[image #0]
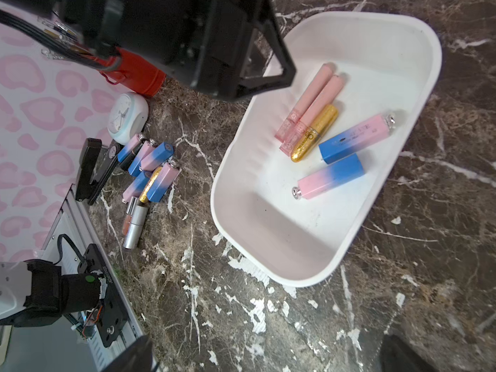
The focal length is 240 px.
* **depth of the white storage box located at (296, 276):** 21.4 cm
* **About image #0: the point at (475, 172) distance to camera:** 19.7 cm
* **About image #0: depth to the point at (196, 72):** 14.4 cm
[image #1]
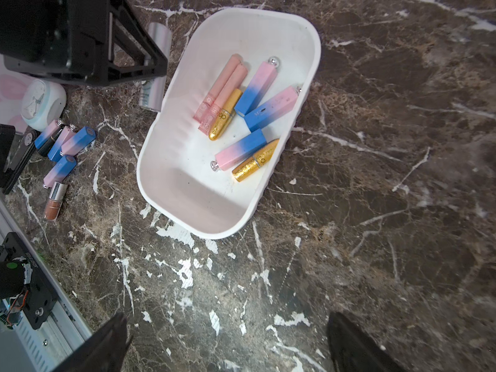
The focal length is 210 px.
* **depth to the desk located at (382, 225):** 24.1 cm
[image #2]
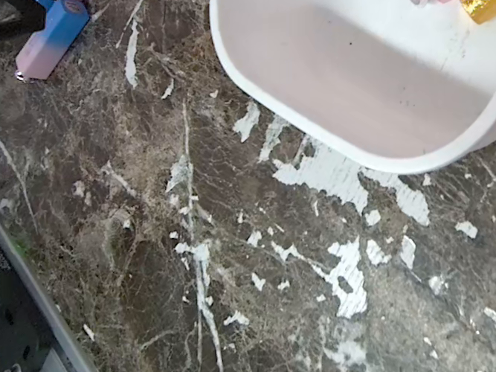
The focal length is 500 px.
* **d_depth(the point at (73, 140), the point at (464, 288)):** 23.5 cm
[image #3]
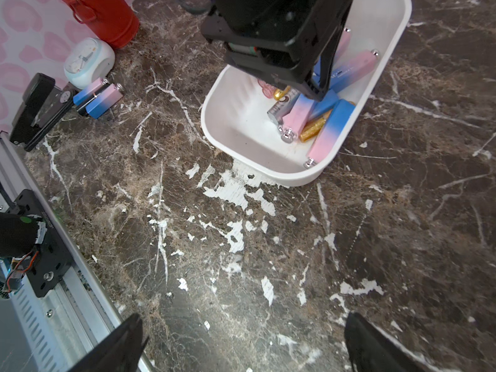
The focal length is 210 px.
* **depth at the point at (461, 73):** 25.3 cm
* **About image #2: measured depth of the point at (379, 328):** 26.4 cm
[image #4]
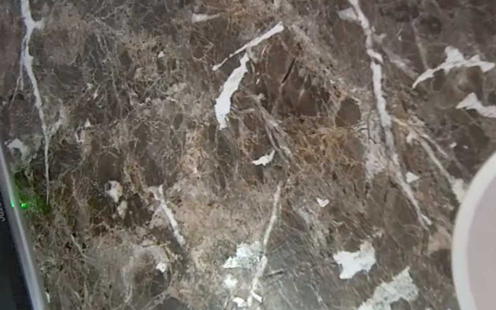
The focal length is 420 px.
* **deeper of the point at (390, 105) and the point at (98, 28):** the point at (98, 28)
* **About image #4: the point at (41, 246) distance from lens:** 33.5 cm
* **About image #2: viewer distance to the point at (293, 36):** 27.6 cm
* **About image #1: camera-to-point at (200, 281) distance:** 28.2 cm
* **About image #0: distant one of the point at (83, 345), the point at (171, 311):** the point at (83, 345)
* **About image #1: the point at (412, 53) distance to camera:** 26.0 cm
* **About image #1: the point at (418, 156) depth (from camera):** 24.3 cm
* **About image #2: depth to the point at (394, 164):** 18.4 cm
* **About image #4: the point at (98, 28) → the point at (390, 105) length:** 23.8 cm
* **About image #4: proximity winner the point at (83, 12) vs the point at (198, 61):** the point at (198, 61)
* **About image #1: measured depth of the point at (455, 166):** 23.4 cm
